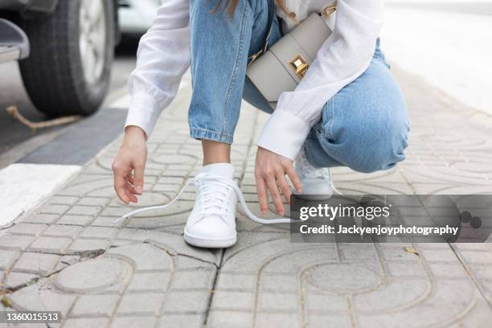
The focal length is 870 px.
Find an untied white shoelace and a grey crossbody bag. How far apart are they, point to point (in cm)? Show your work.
Untied white shoelace: at (227, 183), depth ≈ 173.3 cm
Grey crossbody bag: at (288, 56), depth ≈ 171.7 cm
Difference in the image plane ≈ 27.7 cm
Depth difference = 173.3 − 171.7 = 1.6 cm
Total distance = √(difference in the image plane² + depth difference²) = √(27.7² + 1.6²) = 27.7 cm
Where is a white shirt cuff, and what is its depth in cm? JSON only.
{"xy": [284, 134], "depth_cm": 160.4}
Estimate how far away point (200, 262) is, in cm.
161.3
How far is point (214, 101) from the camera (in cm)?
166.3
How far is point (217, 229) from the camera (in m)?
1.654
